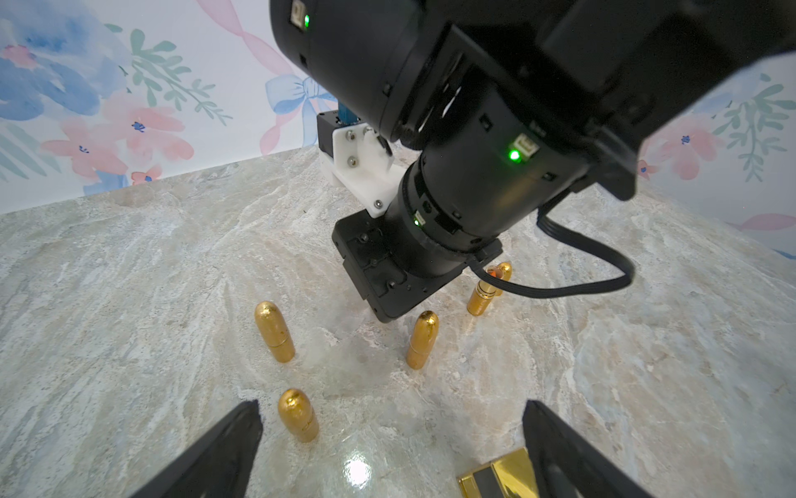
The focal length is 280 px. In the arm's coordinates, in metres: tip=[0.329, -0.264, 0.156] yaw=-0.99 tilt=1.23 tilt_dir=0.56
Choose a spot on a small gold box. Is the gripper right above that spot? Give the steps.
Small gold box: pixel (504, 478)
Where the gripper would land: (379, 477)
Offset right in the image ≈ 0.062 m
Offset up in the image ≈ -0.009 m
Image right, in the arm's axes = (cos(yaw), sin(yaw)) = (cos(-0.99), sin(-0.99)) = (0.549, -0.836)
Image up, in the arm's axes = (-sin(yaw), cos(yaw)) = (0.836, 0.549)
Move = offset right · image right + offset up · image up = 0.062 · (0.549, -0.836) + (-0.009) · (0.836, 0.549) = (0.027, -0.057) m
New position = tip + move = (0.329, -0.264) + (0.027, -0.057) = (0.356, -0.321) m
Distance to move = √(0.027² + (-0.057)²) = 0.063 m
Lined up (within 0.02 m)? 0.063 ≥ 0.02, so no
